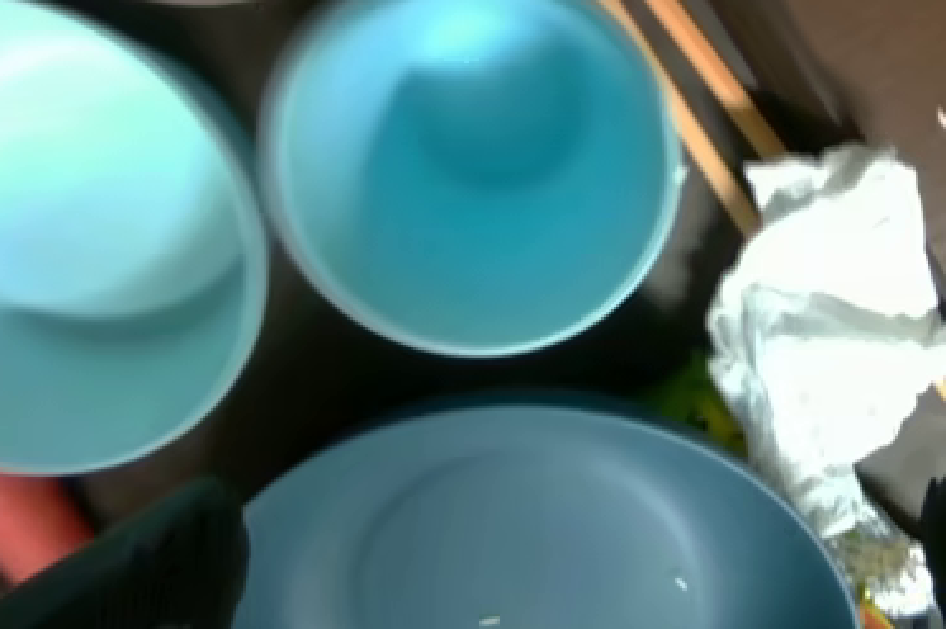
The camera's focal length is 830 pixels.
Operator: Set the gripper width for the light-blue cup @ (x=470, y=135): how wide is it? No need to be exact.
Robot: 0.08m
